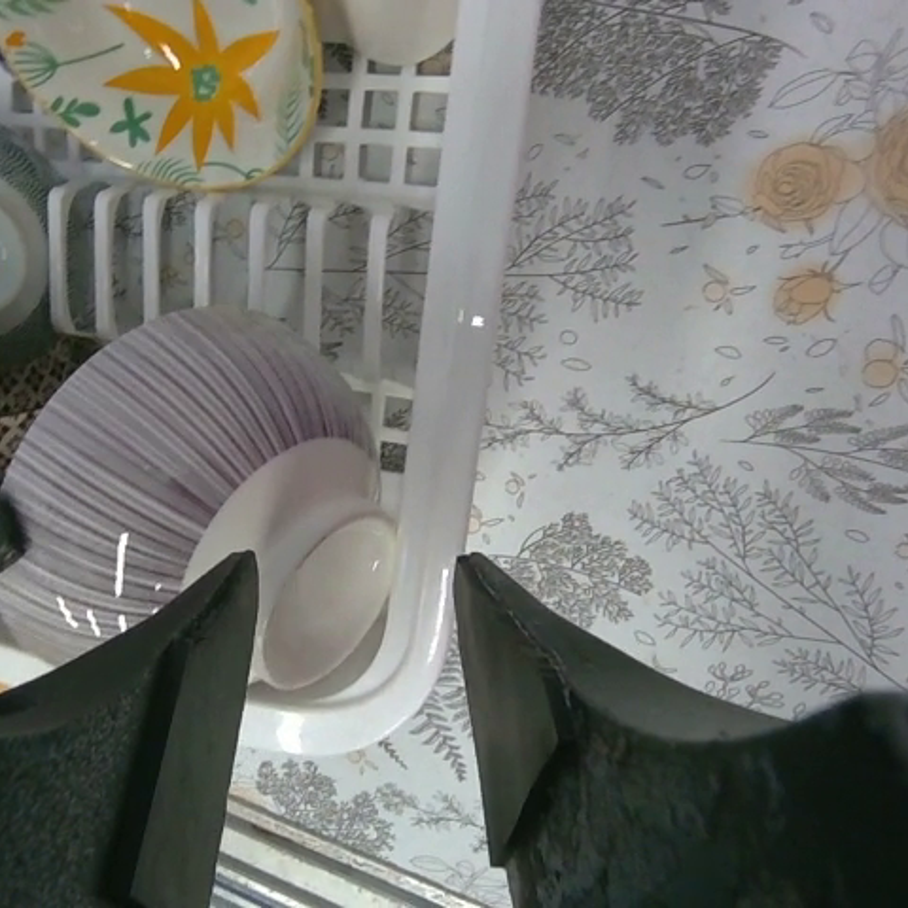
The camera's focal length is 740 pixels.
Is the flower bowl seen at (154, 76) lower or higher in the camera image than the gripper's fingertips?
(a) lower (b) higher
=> b
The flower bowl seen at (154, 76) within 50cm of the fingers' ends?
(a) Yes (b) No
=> a
